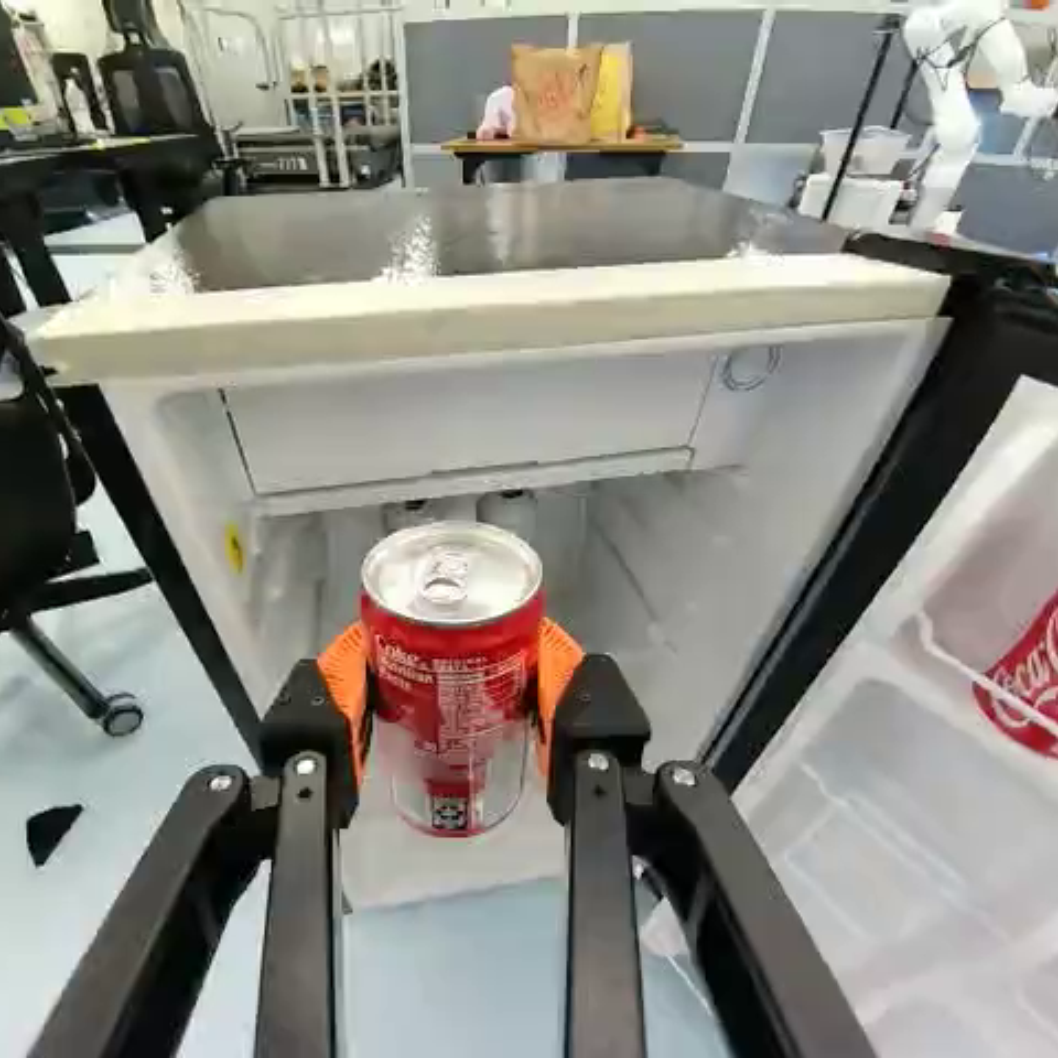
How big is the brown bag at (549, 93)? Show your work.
Real size ~ 31.8 cm
Opposite edges: (514, 93), (594, 93)
Size in pixels = 594 - 514 = 80 px
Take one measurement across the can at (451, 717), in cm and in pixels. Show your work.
Real size ~ 11.5 cm
Opposite edges: (451, 523), (451, 836)
Size in pixels = 836 - 523 = 313 px
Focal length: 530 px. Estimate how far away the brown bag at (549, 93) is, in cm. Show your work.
Distance from the camera = focal length * real size / size in pixels = 530 * 31.8 / 80 = 210.7 cm
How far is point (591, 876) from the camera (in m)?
0.10
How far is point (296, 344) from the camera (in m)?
0.23
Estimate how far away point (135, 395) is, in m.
0.23
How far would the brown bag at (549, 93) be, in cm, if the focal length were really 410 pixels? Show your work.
Distance from the camera = focal length * real size / size in pixels = 410 * 31.8 / 80 = 163.0 cm
